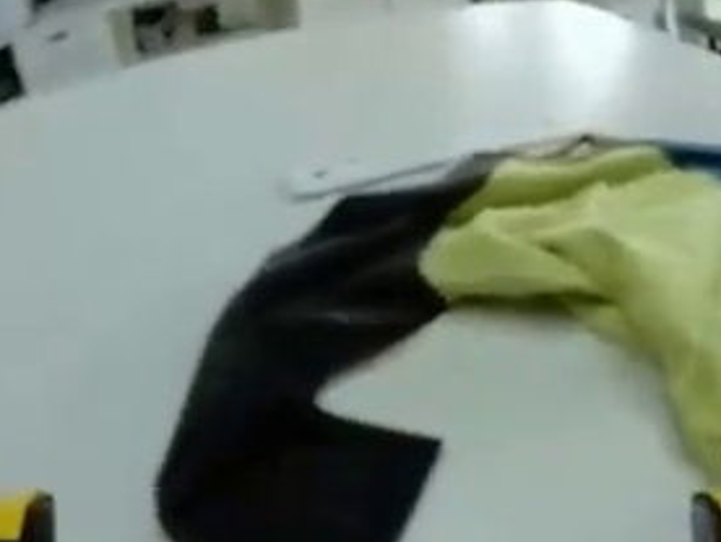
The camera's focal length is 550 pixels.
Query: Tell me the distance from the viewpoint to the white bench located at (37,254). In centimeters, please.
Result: 38.6 centimetres or so.
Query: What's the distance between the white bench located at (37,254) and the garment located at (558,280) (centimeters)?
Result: approx 37.7 centimetres
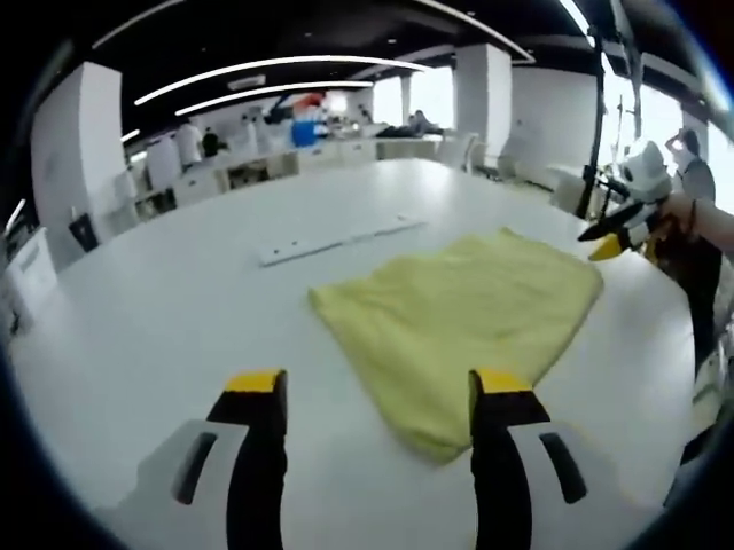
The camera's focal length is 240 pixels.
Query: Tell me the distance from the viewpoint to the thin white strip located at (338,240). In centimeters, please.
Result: 36.8 centimetres or so.
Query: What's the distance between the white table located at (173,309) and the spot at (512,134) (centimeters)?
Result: approx 504.6 centimetres
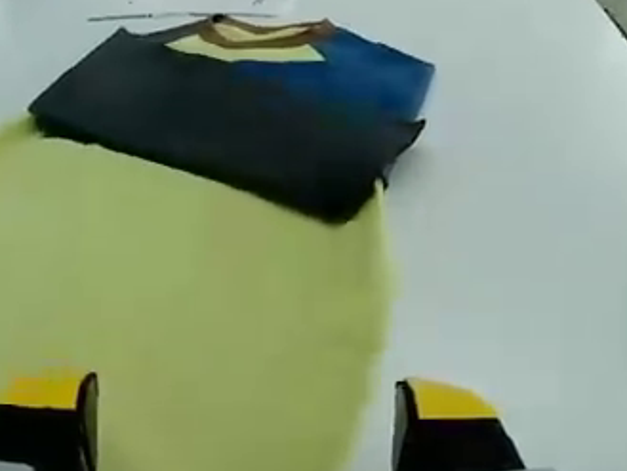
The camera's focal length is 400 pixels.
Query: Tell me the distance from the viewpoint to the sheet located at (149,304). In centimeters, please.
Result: 18.7 centimetres or so.
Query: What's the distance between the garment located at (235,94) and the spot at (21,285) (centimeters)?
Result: approx 20.1 centimetres
